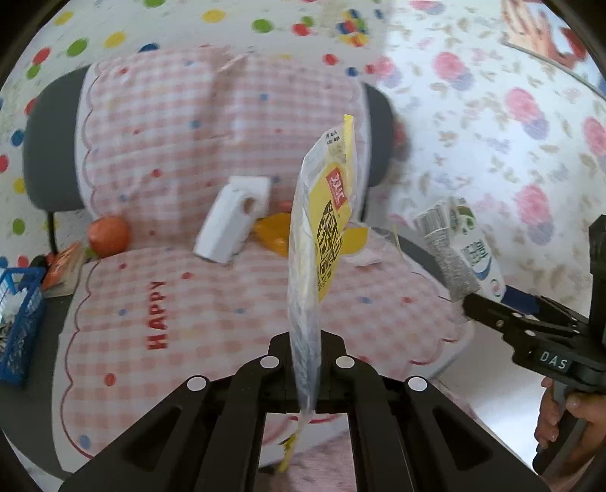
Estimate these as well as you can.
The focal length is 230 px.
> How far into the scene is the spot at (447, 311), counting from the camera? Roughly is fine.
approximately 0.32 m
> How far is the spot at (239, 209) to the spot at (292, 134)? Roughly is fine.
approximately 0.18 m
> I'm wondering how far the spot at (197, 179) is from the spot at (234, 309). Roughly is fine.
approximately 0.23 m
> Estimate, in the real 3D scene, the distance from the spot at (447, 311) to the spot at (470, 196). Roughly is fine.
approximately 0.41 m
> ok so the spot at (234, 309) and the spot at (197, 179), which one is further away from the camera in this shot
the spot at (197, 179)
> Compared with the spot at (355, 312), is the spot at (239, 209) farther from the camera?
yes
